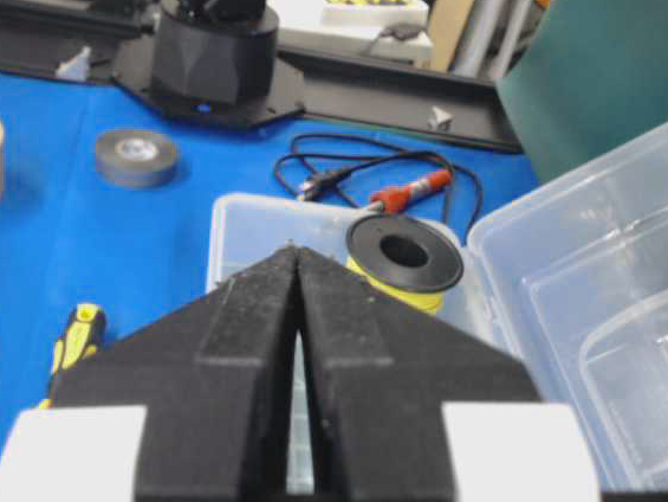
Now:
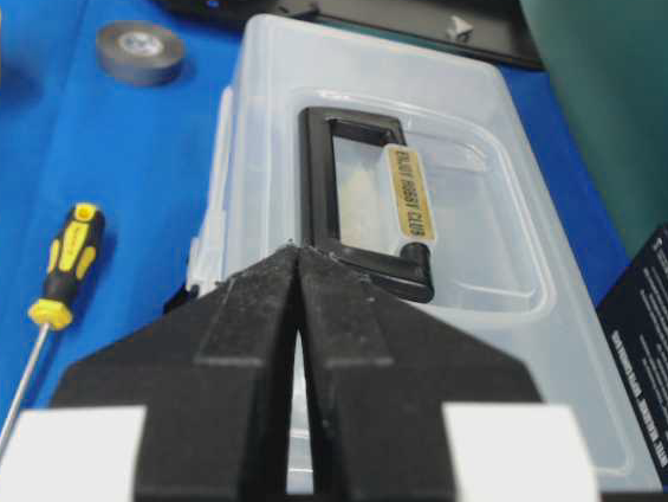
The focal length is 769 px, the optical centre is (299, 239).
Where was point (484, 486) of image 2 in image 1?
on the gripper
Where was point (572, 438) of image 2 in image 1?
on the gripper
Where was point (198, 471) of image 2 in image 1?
on the gripper
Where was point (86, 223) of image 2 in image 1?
[88, 323]
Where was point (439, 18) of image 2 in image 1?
[420, 109]
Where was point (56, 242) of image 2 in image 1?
[59, 343]
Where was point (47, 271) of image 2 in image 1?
[51, 372]
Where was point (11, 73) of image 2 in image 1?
[12, 185]
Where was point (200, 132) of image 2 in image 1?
[195, 229]
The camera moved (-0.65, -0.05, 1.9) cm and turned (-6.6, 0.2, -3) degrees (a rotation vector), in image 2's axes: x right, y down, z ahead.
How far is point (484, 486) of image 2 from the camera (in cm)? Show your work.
In image 1: it moves with the camera, so can't triangulate
Depth ≈ 7.9 cm
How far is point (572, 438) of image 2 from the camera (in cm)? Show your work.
In image 1: it moves with the camera, so can't triangulate
Depth ≈ 8.1 cm
